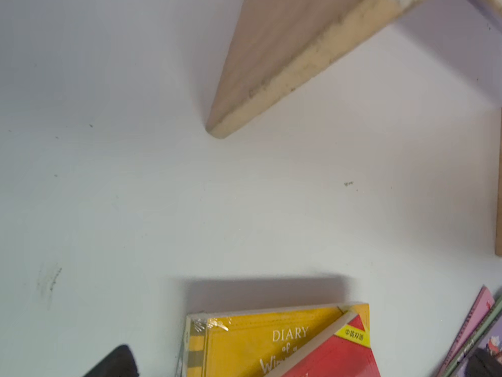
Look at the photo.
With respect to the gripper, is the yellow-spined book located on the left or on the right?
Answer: left
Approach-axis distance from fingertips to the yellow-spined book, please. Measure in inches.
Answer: 3.5 in
